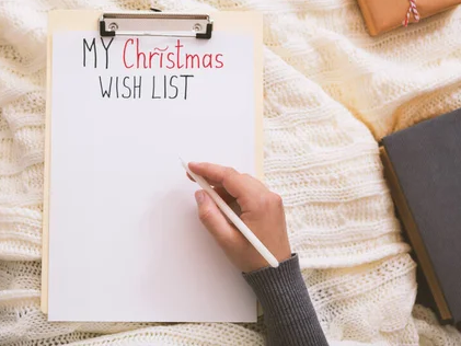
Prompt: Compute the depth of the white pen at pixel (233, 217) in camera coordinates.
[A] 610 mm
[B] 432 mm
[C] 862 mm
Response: [C] 862 mm

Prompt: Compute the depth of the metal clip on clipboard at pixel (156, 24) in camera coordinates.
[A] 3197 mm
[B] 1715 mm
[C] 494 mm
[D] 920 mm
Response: [D] 920 mm

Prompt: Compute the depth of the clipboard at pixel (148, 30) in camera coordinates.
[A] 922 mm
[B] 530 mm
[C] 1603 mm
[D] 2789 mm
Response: [A] 922 mm

